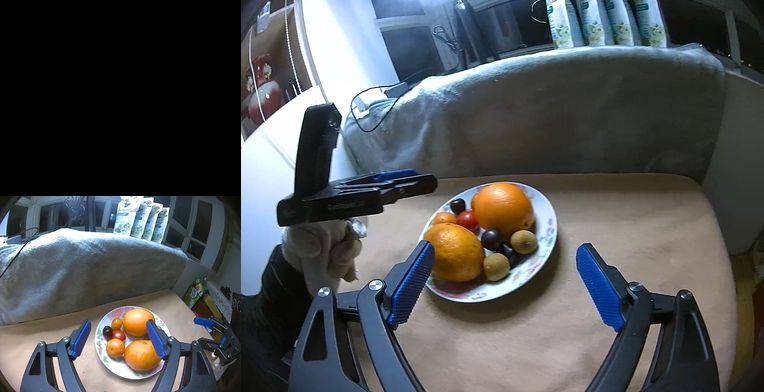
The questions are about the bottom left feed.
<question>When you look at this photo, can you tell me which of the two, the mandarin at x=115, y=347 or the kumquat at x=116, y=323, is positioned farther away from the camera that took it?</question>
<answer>The kumquat is more distant.</answer>
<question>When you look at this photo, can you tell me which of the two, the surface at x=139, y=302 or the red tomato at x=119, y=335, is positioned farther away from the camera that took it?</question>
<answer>The surface at x=139, y=302 is more distant.</answer>
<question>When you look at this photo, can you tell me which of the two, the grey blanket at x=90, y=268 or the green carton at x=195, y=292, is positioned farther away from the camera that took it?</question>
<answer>The green carton is more distant.</answer>
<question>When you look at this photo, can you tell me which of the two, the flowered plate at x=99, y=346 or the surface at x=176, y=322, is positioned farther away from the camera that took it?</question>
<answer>The surface at x=176, y=322 is more distant.</answer>
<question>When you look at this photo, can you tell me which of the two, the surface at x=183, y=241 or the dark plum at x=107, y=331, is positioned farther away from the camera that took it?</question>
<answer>The surface at x=183, y=241 is more distant.</answer>
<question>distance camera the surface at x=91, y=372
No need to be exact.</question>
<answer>It's about 13 cm away.</answer>
